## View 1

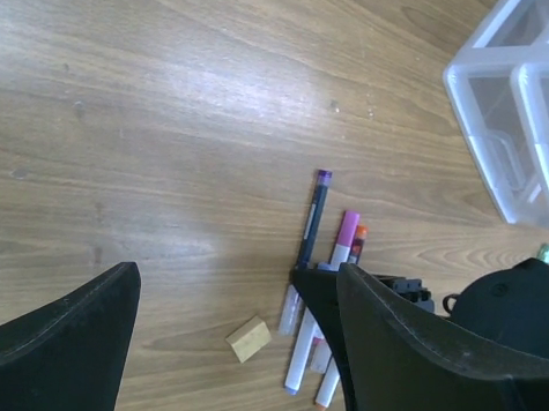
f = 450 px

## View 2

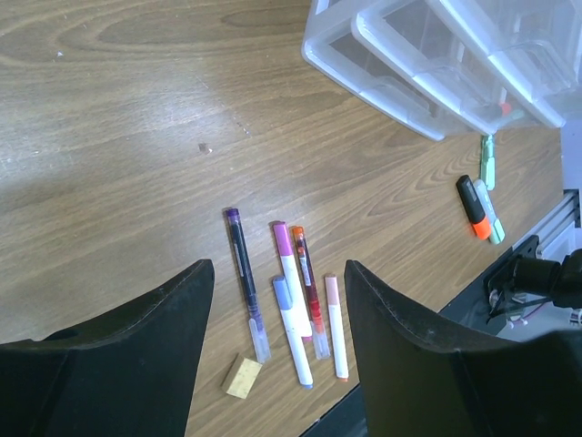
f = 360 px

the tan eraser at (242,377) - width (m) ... 0.025
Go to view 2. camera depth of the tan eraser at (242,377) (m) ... 0.307
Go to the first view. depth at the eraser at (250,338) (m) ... 0.357
